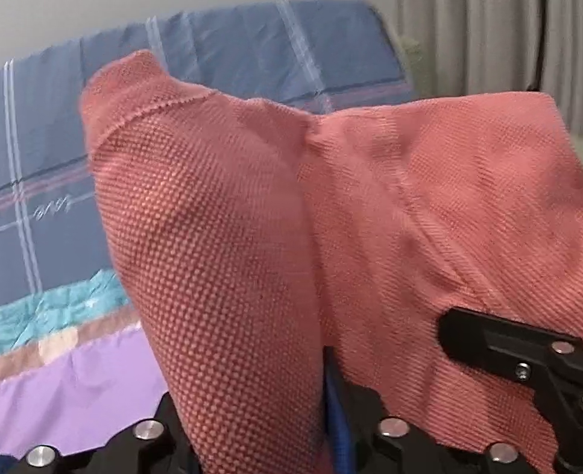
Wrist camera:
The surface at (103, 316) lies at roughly 18.1 in from the camera.
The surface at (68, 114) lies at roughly 22.1 in from the camera.
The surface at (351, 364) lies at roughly 4.7 in from the camera.
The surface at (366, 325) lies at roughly 5.0 in from the camera.
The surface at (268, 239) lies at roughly 3.9 in from the camera.
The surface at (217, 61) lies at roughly 27.2 in from the camera.
